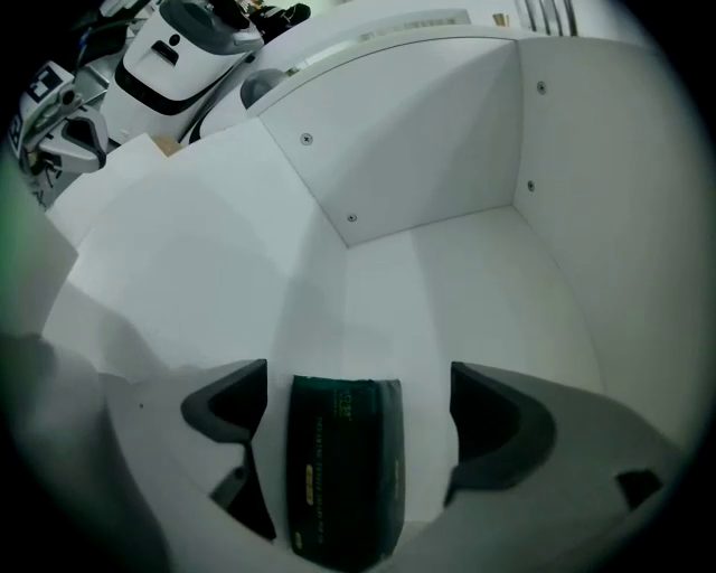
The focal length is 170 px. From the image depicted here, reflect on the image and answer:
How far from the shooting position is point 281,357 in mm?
132

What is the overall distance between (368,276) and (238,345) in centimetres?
18.8

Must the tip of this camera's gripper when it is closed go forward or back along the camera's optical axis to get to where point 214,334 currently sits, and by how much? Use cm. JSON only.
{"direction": "back", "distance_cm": 2.0}

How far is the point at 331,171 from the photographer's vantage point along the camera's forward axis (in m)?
0.191

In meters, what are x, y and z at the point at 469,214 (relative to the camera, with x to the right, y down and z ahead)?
(0.173, -0.109, 0.225)

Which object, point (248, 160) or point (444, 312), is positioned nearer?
point (248, 160)

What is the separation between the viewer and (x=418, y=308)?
0.626 feet

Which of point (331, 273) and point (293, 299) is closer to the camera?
point (293, 299)

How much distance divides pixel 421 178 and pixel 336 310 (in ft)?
0.682

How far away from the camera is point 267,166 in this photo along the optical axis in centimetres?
14.6

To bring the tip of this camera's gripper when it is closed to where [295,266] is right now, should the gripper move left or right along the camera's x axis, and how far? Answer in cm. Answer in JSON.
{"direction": "left", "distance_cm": 5.9}

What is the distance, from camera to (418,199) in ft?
0.716

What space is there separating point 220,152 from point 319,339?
8.06 inches

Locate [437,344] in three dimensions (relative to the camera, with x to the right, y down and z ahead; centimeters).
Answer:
(8.3, 6.2, 16.1)

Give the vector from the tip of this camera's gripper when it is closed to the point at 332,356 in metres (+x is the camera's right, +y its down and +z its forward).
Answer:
(-0.023, 0.034, 0.089)

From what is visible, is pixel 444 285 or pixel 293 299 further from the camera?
pixel 444 285

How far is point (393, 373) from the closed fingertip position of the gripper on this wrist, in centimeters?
8.5

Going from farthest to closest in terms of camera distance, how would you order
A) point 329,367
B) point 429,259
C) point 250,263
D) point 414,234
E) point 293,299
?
point 414,234 → point 429,259 → point 329,367 → point 293,299 → point 250,263

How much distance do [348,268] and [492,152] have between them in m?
0.267

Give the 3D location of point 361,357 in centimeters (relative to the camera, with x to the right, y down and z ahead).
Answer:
(0.5, 8.8, 19.4)

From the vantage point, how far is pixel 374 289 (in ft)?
0.773

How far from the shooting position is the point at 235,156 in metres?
0.109

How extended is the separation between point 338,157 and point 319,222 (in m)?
0.090

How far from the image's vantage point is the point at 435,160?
0.170 meters

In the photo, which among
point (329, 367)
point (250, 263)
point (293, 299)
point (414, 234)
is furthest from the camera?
point (414, 234)

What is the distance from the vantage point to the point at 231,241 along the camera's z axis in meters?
0.108

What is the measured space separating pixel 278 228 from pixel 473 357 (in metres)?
0.230
